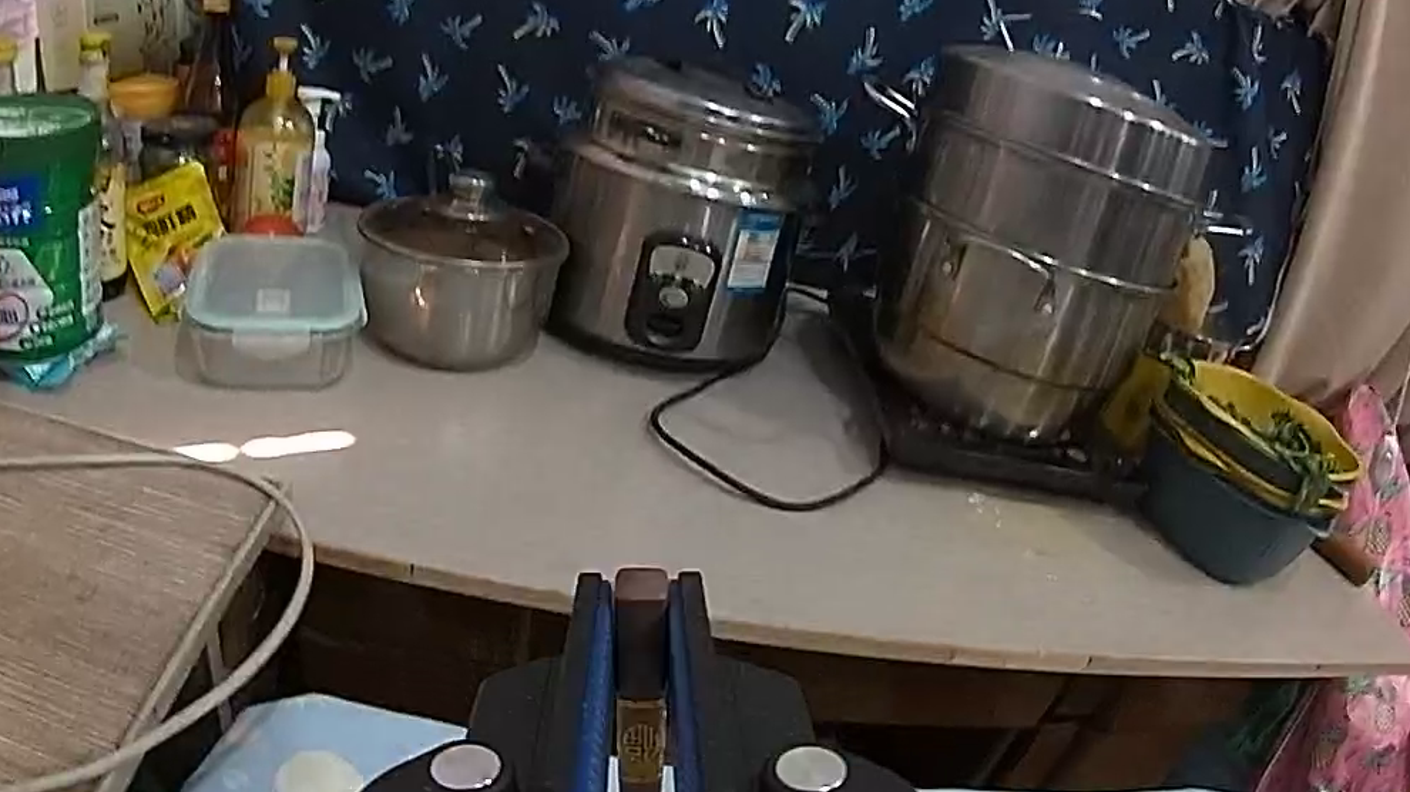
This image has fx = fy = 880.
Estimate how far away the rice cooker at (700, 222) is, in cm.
80.5
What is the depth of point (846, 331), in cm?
92.7
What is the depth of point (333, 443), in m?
0.605
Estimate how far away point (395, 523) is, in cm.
54.4
